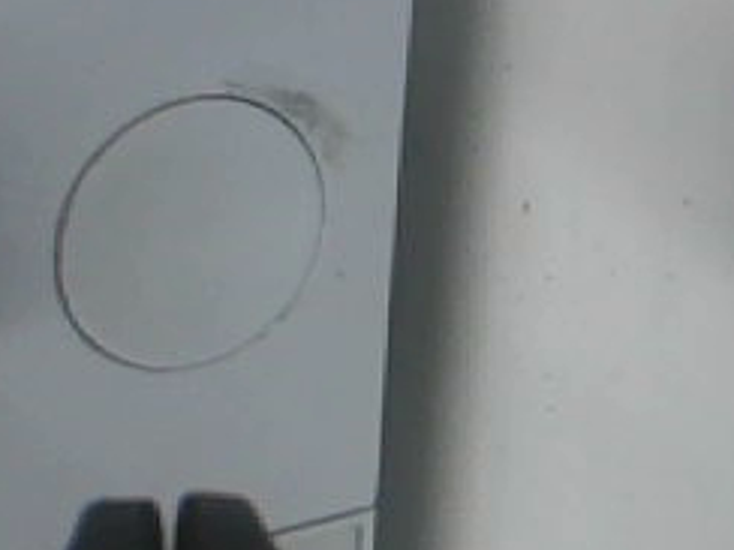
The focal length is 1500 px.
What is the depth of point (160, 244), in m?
0.18
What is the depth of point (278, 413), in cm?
19.7
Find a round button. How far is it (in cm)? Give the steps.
Location: (188, 232)
Edges: (93, 346), (289, 118)
Apparent size = sqrt((289 - 93)**2 + (346 - 118)**2) = 301 px
Actual size ~ 3.6 cm
Distance = focal length * actual size / apparent size = 1500 * 3.6 / 301 = 17.9 cm
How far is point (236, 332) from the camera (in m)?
0.19
